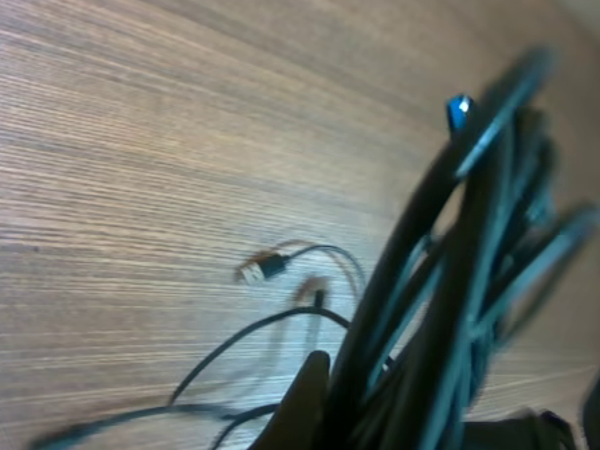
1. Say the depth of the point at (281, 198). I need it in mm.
327
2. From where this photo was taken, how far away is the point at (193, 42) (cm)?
29.0
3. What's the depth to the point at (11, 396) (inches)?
9.5
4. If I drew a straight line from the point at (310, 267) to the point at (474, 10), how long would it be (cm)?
34.3
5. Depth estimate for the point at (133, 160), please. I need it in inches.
10.7
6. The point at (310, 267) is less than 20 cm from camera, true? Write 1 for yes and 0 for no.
0
